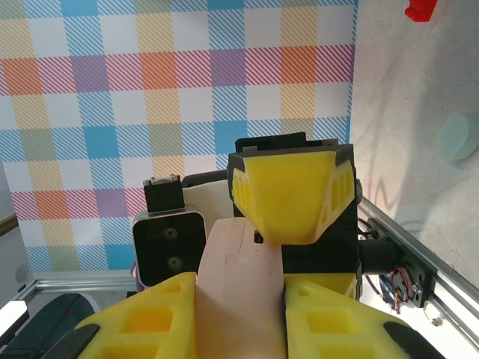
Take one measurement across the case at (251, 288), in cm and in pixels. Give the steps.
Actual size ~ 2.4 cm
Edge pixels: (196, 291), (283, 287)
Size in pixels = sqrt((283 - 196)**2 + (291 - 287)**2) = 87 px
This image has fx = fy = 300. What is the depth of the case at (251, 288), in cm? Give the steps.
Depth = focal length * actual size / size in pixels = 300 * 2.4 / 87 = 8.3 cm
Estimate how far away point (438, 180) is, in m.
0.40
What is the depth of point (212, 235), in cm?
10.2
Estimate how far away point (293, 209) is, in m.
0.09
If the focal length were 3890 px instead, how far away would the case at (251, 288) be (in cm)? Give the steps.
Depth = focal length * actual size / size in pixels = 3890 * 2.4 / 87 = 107.3 cm
